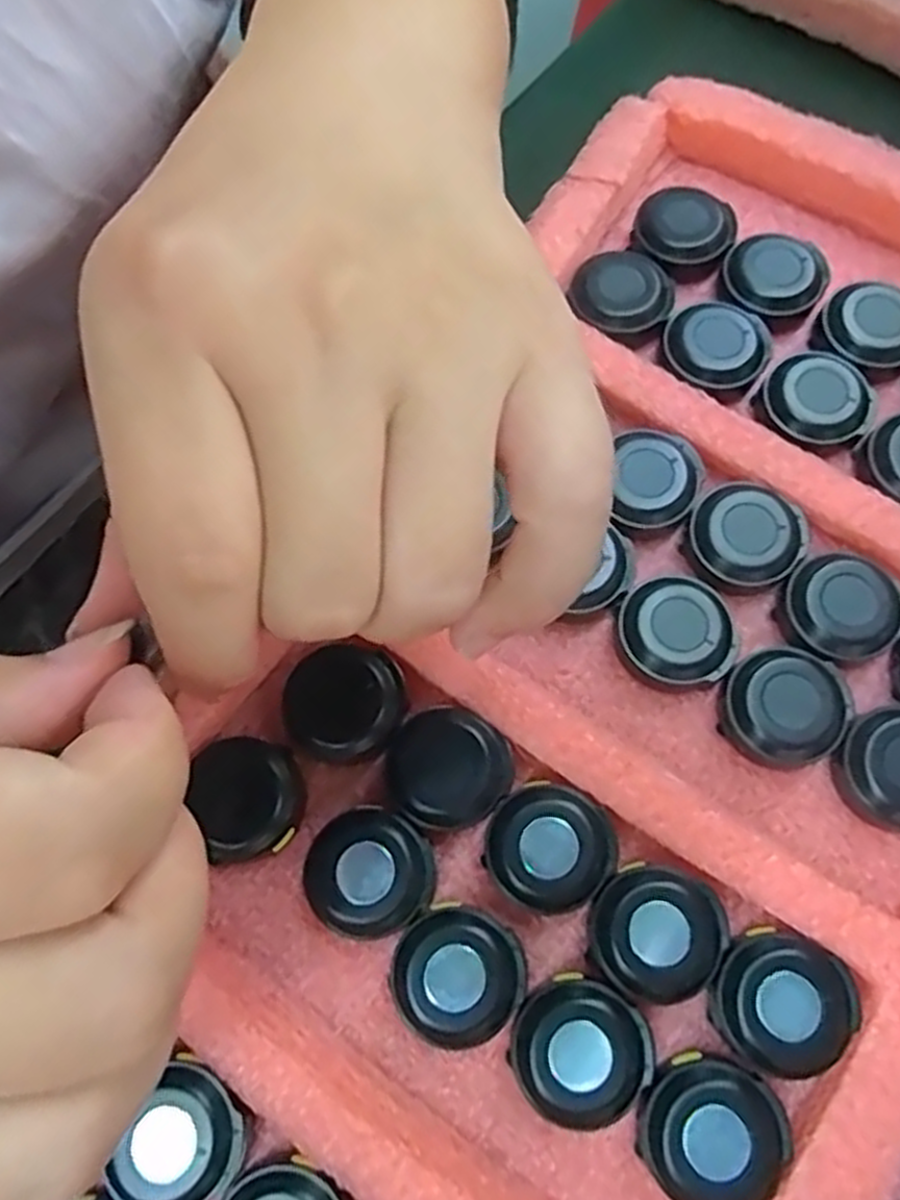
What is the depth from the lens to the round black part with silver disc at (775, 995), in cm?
18.7
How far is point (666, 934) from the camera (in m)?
0.19
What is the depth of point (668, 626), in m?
0.21
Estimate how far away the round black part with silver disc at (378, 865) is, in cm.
19.9
